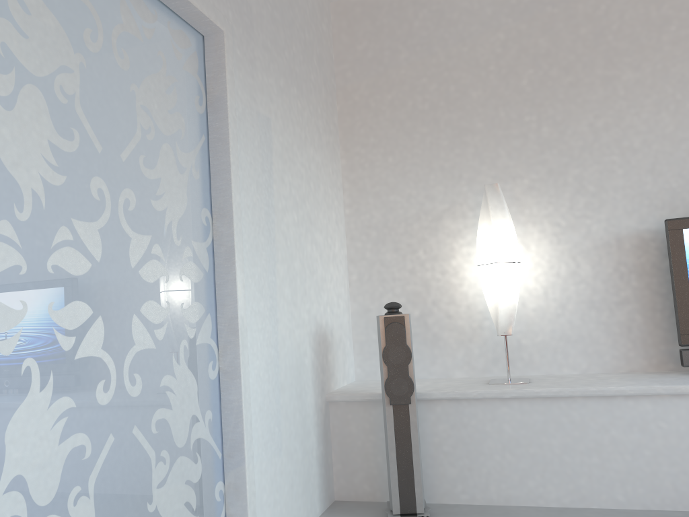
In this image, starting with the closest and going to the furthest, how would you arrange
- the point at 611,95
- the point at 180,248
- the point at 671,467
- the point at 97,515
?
1. the point at 97,515
2. the point at 180,248
3. the point at 671,467
4. the point at 611,95

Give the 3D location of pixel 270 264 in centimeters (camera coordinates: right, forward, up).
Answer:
(-38, 306, -3)

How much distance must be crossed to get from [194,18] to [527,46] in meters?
2.45

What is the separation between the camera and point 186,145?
256 centimetres

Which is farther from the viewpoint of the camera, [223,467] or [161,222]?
[223,467]

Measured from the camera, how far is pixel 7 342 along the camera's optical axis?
1.60 m

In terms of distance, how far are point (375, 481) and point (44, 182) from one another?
2636mm

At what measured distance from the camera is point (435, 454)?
3502 millimetres

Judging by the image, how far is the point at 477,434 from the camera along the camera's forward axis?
11.3 feet

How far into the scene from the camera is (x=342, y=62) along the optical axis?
4.49 metres

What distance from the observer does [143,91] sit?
2298 millimetres

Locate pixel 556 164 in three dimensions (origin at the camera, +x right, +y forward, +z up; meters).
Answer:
(1.42, 3.98, 0.63)

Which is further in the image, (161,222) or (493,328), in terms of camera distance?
(493,328)

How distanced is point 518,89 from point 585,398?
2.10 metres

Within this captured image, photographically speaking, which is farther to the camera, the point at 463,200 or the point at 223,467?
the point at 463,200

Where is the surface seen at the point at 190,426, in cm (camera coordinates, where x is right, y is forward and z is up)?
(-62, 239, -67)

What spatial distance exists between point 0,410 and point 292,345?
1.79m

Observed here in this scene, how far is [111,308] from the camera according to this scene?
79.1 inches

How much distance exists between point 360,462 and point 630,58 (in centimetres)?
311

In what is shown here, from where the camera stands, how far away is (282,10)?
3.55 meters

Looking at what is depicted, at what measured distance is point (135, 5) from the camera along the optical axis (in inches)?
90.4

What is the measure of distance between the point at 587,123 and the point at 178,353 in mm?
3036

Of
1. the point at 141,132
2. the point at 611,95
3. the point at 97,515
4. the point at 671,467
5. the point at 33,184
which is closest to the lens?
the point at 33,184
